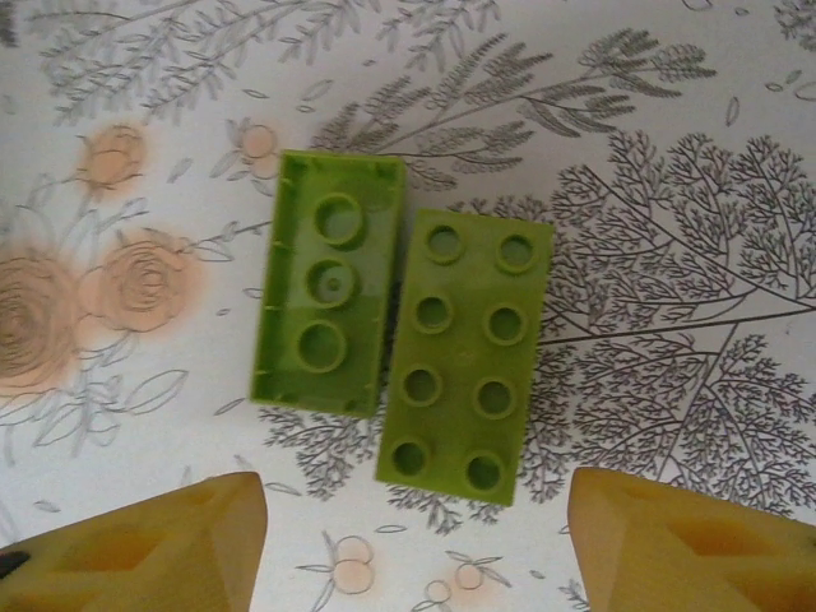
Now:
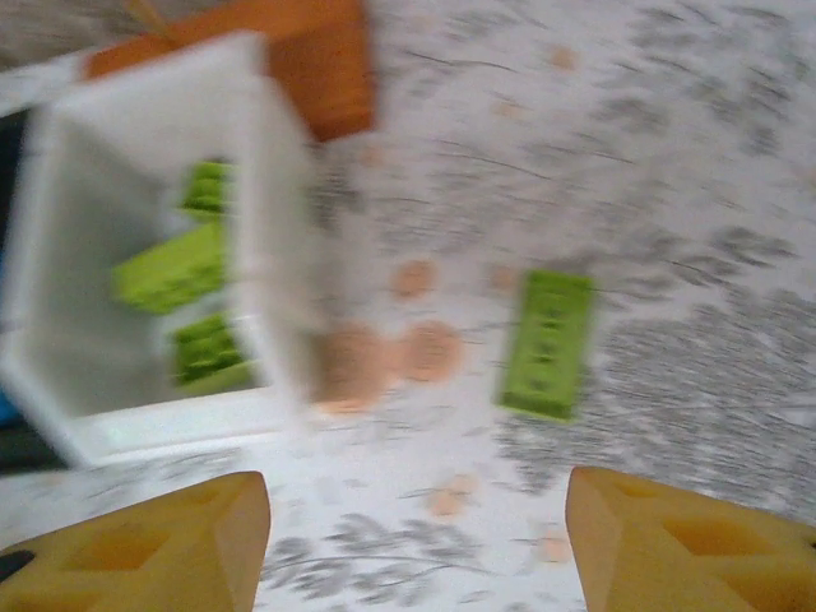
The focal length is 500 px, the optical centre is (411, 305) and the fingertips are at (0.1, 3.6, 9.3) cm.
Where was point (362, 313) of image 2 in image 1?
[35, 224]
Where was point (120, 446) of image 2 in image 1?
out of view
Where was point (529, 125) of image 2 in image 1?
out of view
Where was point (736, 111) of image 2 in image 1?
out of view
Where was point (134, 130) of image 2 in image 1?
out of view
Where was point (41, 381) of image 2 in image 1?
out of view
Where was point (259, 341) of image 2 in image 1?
out of view
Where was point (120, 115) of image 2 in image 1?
out of view
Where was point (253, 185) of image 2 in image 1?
out of view
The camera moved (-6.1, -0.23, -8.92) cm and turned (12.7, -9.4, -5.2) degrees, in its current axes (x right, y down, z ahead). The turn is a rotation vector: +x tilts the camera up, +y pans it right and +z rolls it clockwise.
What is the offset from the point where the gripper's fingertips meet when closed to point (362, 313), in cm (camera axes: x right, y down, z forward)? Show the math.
In image 1: (35, 224)
Lens distortion: small
Without the rotation = (35, 224) rotated by (-12.7, 9.4, 5.2) degrees = (158, 312)
Disparity in x = 158 − 362 = -204 px
Pixels from centre = 158 − 411 = -253 px
Depth = (focal length × move right − pixels from centre × move ahead) ÷ disparity = (500 × (-6.1) − (-253) × (-8.92)) ÷ (-204) = (-3050 − 2256.76) ÷ (-204) = -5306.76 ÷ (-204) = 26.0 cm
Right of the camera = (x − centre x) × depth ÷ focal length = (362 − 411) × 26.0 ÷ 500 = -2.5 cm
Down from the camera = (y − centre y) × depth ÷ focal length = (313 − 305) × 26.0 ÷ 500 = 0.4 cm
From the fingertips = (right, down, depth) − fingertips = (-2.5, 0.4, 26.0) − (0.1, 3.6, 9.3) = (-2.6, -3.2, 16.7) cm
Is that point where the fingertips would close? no
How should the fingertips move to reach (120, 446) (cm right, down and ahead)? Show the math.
In image 1: out of view, so can't triangulate
Depth ≈ 22.6 cm
Right of the camera ≈ -13.4 cm
Down from the camera ≈ 6.5 cm
From the fingertips = (right, down, depth) − fingertips = (-13.4, 6.5, 22.6) − (0.1, 3.6, 9.3) = (-13.5, 2.9, 13.3) cm
Is that point where the fingertips would close? no
